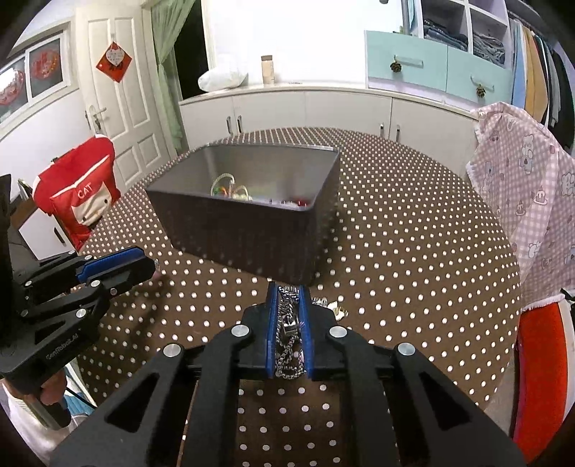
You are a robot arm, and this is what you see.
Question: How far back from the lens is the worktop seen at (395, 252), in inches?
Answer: Approximately 6.8 inches.

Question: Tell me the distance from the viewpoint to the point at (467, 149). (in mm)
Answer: Looks like 660 millimeters.

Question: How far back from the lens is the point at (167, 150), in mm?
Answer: Estimated at 1975 millimeters.

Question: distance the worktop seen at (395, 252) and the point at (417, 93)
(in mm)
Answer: Somewhere around 943 millimeters.

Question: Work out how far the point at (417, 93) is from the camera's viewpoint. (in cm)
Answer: The camera is 69.6 centimeters from the point at (417, 93).

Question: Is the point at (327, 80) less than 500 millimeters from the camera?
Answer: no

